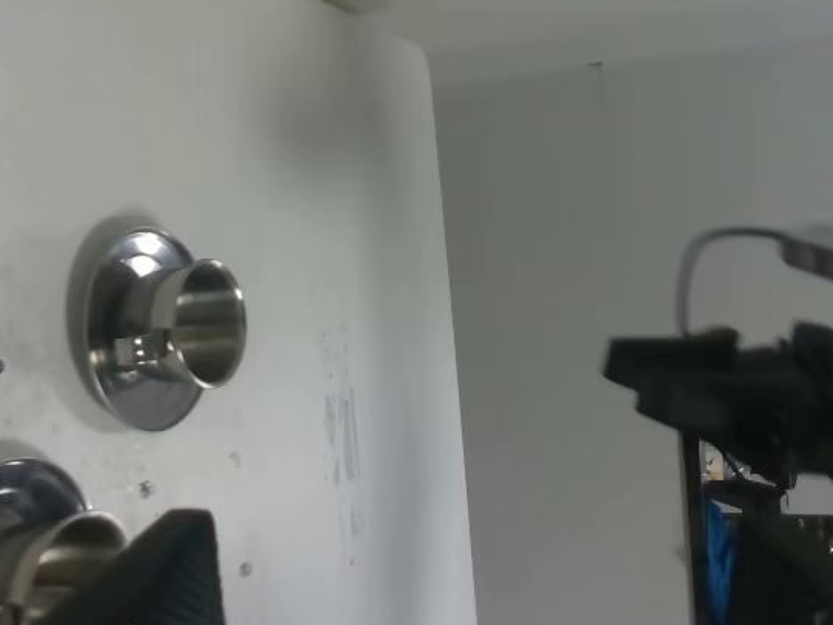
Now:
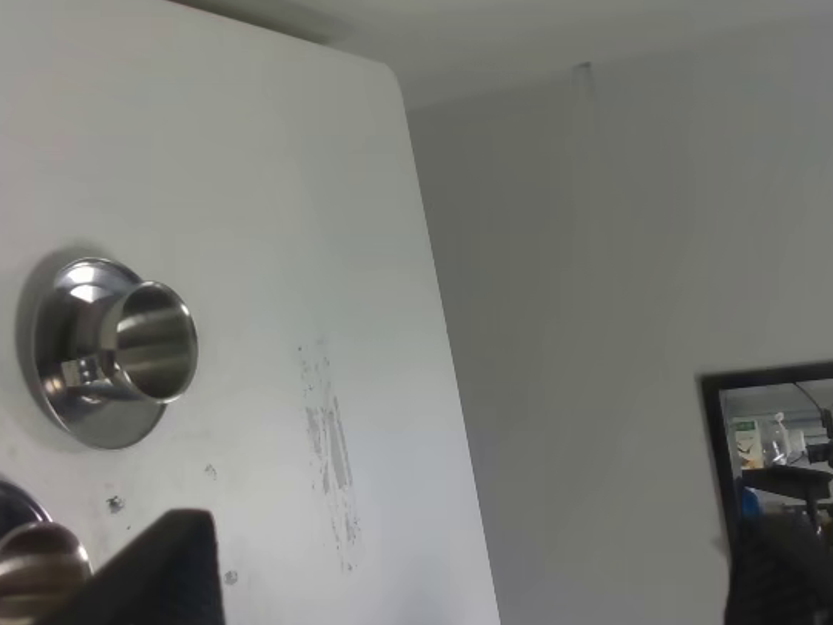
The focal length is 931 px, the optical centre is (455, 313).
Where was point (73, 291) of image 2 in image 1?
[126, 262]
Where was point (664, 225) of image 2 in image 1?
[660, 233]
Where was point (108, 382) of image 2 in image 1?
[156, 362]
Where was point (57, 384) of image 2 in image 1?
[103, 359]
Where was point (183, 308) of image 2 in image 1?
[237, 292]
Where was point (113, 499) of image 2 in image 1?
[144, 484]
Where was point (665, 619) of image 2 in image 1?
[620, 623]
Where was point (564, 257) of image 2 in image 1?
[556, 255]
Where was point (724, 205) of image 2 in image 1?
[721, 219]
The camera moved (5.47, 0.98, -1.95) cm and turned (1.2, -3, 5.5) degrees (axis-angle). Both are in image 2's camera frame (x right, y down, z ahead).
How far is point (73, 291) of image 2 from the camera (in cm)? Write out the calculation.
Same point in image 1: (126, 262)
Lens distortion: small
With the camera's turn undone = (126, 262) rotated by (-1.2, 3, -5.5) degrees = (178, 311)
Shift in x = 178 - 73 = 105 px
Pixels from centre = 178 - 455 = -277 px
Depth = (focal length · move right - pixels from centre · move ahead) / shift = (931 · 5.47 - (-277) · (-1.95)) / 105 = (5092.57 - 540.15) / 105 = 4552.42 / 105 = 43.4 cm
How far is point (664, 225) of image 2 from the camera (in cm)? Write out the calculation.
Same point in image 1: (660, 233)
Lens distortion: small
With the camera's turn undone = (660, 233) rotated by (-1.2, 3, -5.5) degrees = (703, 230)
Shift in x = 703 - 664 = 39 px
Pixels from centre = 703 - 455 = 248 px
Depth = (focal length · move right - pixels from centre · move ahead) / shift = (931 · 5.47 - 248 · (-1.95)) / 39 = (5092.57 - (-483.6)) / 39 = 5576.17 / 39 = 143.0 cm
